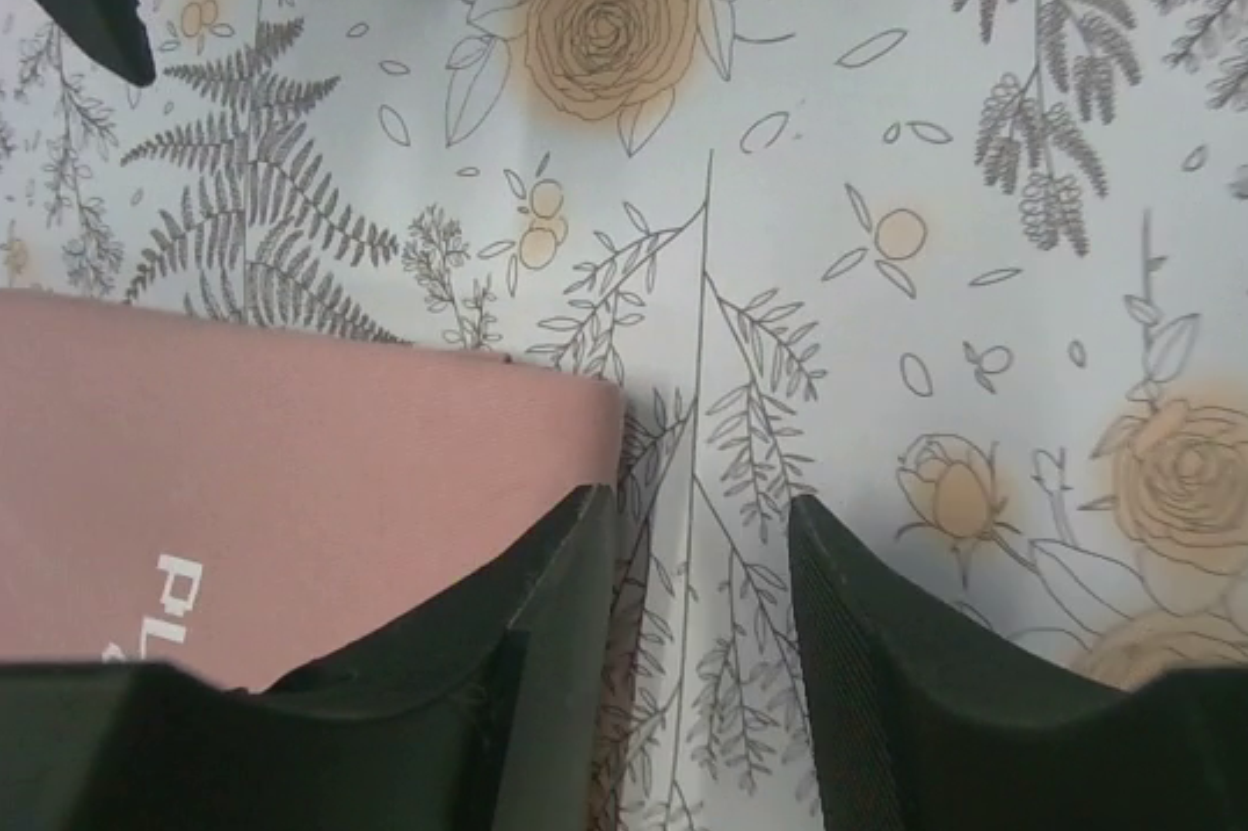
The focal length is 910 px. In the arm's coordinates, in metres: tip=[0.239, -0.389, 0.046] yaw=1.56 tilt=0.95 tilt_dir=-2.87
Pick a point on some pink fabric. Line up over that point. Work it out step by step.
Pink fabric: pixel (260, 493)
Going straight down, the gripper lands at: (751, 494)
Offset right in the image ≈ -0.105 m
Offset up in the image ≈ -0.002 m
Image right, in the arm's axes = (cos(yaw), sin(yaw)) = (cos(1.56), sin(1.56)) = (0.011, 1.000)
Image up, in the arm's axes = (-sin(yaw), cos(yaw)) = (-1.000, 0.011)
Move = offset right · image right + offset up · image up = -0.105 · (0.011, 1.000) + (-0.002) · (-1.000, 0.011) = (0.001, -0.105) m
New position = tip + move = (0.239, -0.389) + (0.001, -0.105) = (0.240, -0.494) m
Distance to move = √(0.001² + (-0.105)²) = 0.105 m
Lined up already (within 0.02 m)? 0.105 ≥ 0.02, so no
